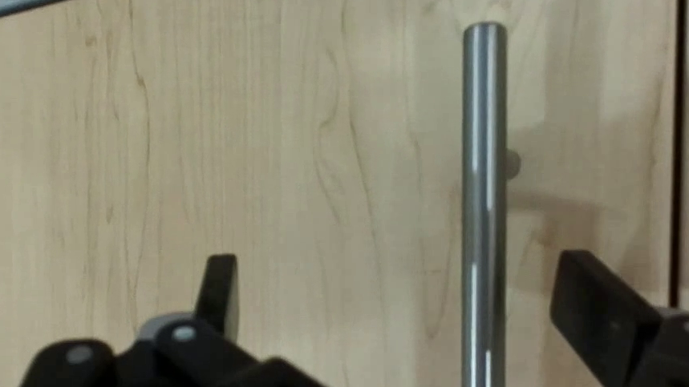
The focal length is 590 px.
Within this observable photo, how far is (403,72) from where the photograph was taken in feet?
0.68

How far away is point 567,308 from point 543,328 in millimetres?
28

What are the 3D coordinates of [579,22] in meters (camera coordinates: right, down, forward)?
(0.069, -0.050, 0.184)

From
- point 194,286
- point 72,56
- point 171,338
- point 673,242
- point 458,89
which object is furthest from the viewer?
point 72,56

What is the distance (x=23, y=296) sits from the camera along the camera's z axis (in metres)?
0.30

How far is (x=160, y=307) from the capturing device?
25.8cm

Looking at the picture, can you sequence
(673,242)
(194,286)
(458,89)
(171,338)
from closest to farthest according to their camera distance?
(171,338) → (673,242) → (458,89) → (194,286)

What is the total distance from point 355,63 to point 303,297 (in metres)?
0.09

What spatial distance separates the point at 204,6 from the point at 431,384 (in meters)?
0.18

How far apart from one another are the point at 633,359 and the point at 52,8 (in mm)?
303

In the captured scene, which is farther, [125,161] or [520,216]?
[125,161]

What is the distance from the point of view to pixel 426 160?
0.667ft

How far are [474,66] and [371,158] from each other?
0.190ft

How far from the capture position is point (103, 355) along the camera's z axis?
3.99 inches

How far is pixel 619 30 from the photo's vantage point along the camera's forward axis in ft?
0.59

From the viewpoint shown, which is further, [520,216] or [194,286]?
[194,286]

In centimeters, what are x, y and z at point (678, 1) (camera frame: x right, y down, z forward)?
(9.1, -5.3, 17.4)

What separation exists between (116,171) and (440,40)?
16.2 cm

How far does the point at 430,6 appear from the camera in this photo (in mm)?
205

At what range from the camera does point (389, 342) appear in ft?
0.68

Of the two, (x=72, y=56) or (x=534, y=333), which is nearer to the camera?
(x=534, y=333)

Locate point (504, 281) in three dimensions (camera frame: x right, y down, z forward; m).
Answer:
(0.043, 0.024, 0.165)

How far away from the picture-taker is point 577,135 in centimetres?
18.3
